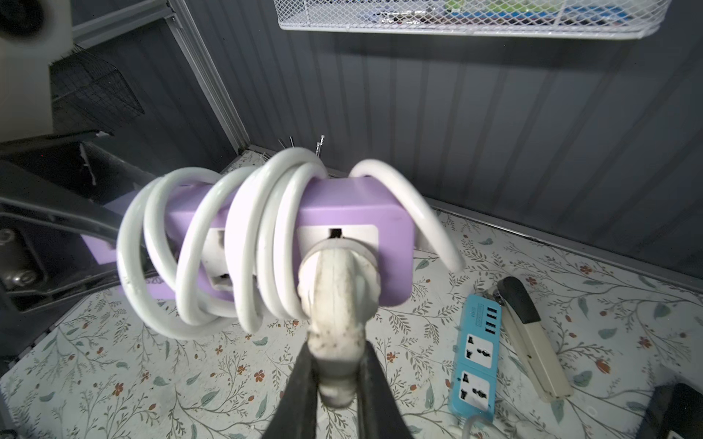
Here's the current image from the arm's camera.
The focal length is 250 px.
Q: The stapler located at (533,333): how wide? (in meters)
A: Approx. 0.051 m.
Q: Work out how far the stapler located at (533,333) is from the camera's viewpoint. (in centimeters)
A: Approx. 33.9 cm.
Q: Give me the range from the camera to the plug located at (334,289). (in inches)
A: Approx. 3.2 in.
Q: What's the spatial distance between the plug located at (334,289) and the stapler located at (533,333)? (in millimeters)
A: Approx. 394 mm.
